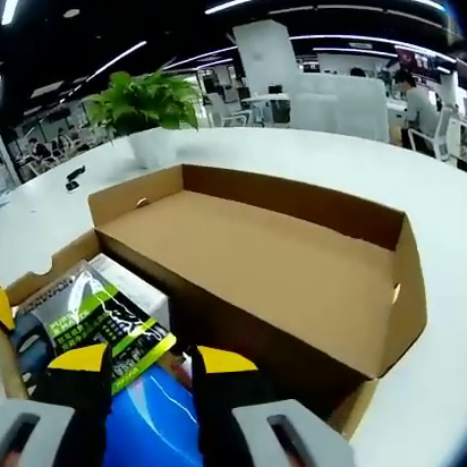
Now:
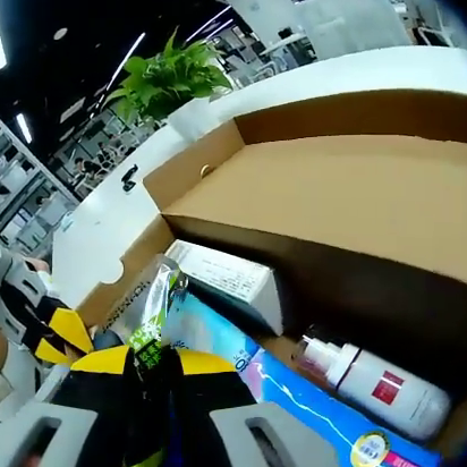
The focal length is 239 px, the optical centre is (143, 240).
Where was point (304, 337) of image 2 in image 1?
[183, 353]
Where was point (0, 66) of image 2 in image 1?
[4, 22]
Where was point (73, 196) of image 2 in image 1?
[16, 175]
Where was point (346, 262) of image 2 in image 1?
[219, 307]
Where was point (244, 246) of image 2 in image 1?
[152, 275]
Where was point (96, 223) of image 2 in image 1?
[32, 211]
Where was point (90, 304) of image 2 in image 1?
[17, 287]
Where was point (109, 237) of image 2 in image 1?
[41, 229]
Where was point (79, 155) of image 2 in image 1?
[35, 136]
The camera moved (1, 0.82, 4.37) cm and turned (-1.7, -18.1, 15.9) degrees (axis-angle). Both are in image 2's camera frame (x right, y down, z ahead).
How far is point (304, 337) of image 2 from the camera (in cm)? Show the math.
In image 1: (183, 353)
Lens distortion: too large to triangulate
Depth by eye ≈ 11.6 cm
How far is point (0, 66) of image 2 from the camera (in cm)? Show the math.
In image 1: (4, 22)
Lens distortion: too large to triangulate
Depth by eye ≈ 178.5 cm
